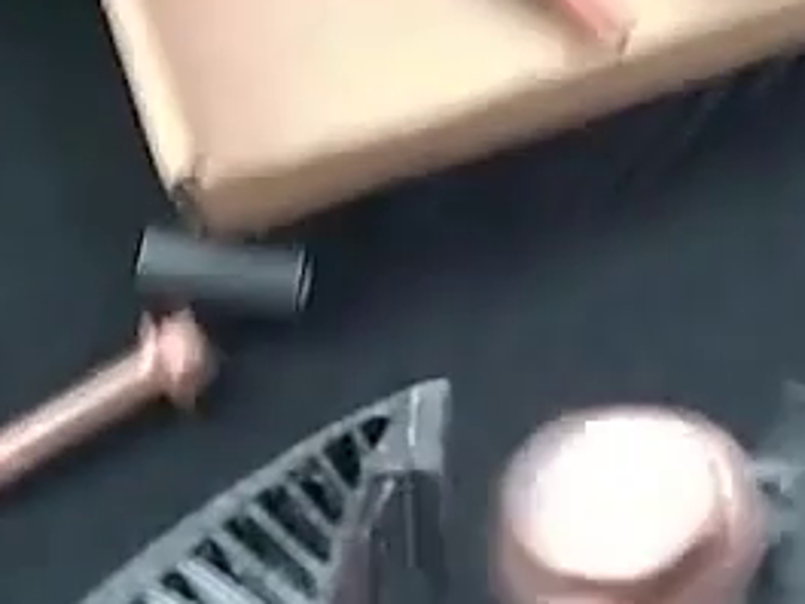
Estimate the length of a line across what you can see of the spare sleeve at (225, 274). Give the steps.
Real size ≈ 3.2 cm
Endpoints: (139, 260), (305, 287)
Size in pixels = sqrt((305 - 139)^2 + (287 - 260)^2) = 168 px
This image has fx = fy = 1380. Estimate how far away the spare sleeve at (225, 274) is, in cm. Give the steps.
Distance = focal length * real size / size in pixels = 1380 * 3.2 / 168 = 26.3 cm
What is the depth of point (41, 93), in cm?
29.2
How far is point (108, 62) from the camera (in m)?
0.295
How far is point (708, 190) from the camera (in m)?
0.299
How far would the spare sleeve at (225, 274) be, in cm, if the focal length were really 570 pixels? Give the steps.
Distance = focal length * real size / size in pixels = 570 * 3.2 / 168 = 10.9 cm
